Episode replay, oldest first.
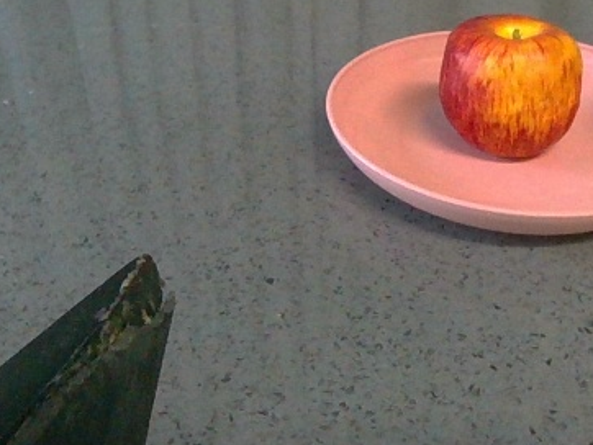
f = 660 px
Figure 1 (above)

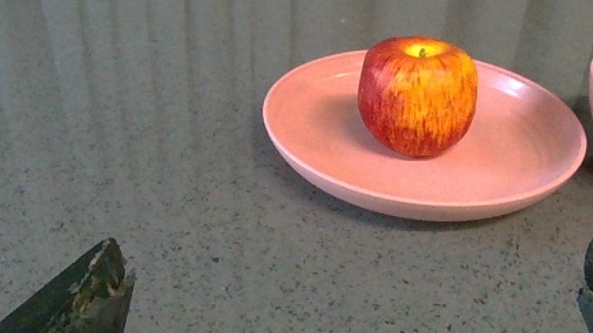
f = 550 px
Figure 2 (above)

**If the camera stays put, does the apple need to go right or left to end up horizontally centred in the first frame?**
Left

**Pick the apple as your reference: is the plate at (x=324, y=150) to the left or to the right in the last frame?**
Left

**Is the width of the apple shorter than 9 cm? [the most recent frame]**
Yep

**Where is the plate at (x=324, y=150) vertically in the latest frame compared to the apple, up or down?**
Down

